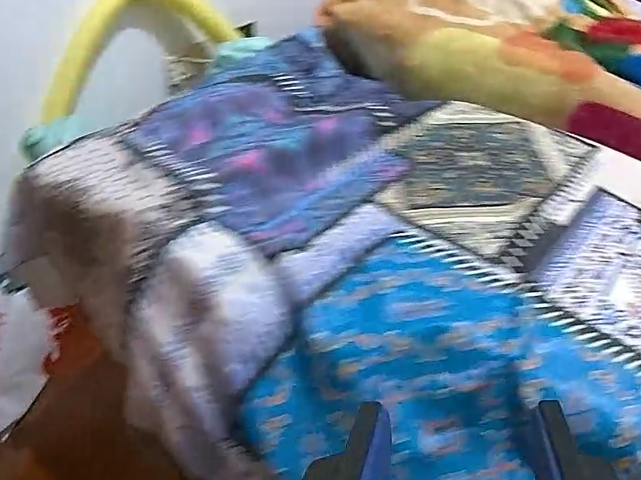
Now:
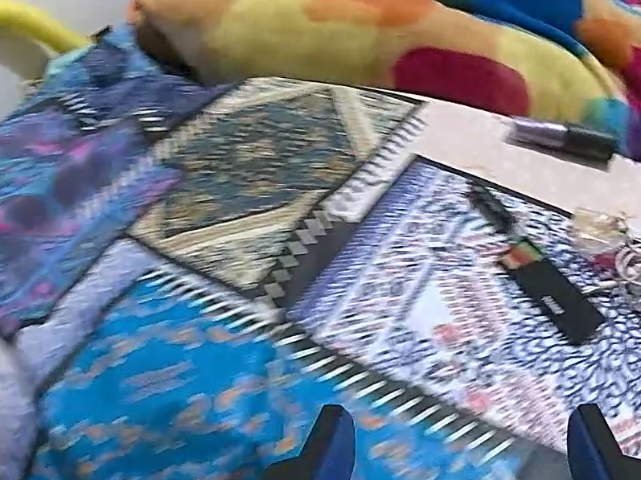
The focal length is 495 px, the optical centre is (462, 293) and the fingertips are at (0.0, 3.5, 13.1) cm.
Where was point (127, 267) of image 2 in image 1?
[378, 224]
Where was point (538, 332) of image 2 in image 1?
out of view
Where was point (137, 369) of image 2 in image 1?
[403, 298]
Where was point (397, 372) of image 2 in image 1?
[604, 328]
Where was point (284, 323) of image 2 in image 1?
[527, 283]
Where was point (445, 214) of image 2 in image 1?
[625, 231]
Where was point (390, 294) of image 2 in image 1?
[594, 278]
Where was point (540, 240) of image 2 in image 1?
out of view
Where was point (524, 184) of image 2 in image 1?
out of view
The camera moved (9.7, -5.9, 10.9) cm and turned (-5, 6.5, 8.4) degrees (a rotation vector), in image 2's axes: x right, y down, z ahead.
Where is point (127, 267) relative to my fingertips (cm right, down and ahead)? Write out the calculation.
Match in image 1: (378, 224)
Lens distortion: too large to triangulate
Depth: about 26.6 cm
Right of the camera: about -21.6 cm
Down from the camera: about -1.7 cm
Offset = (right, down, depth) - fingertips = (-21.6, -1.7, 26.6) - (0.0, 3.5, 13.1) = (-21.6, -5.2, 13.5) cm
Would closing now pinch that exact spot? no
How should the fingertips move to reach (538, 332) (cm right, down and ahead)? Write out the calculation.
Match in image 1: out of view, so can't triangulate
Depth: about 27.6 cm
Right of the camera = (x - centre x) * depth / focal length = (538 - 462) * 27.6 / 495 = 4.2 cm
Down from the camera = (y - centre y) * depth / focal length = (332 - 293) * 27.6 / 495 = 2.2 cm
Offset = (right, down, depth) - fingertips = (4.2, 2.2, 27.6) - (0.0, 3.5, 13.1) = (4.2, -1.3, 14.5) cm
Would closing now pinch that exact spot? no
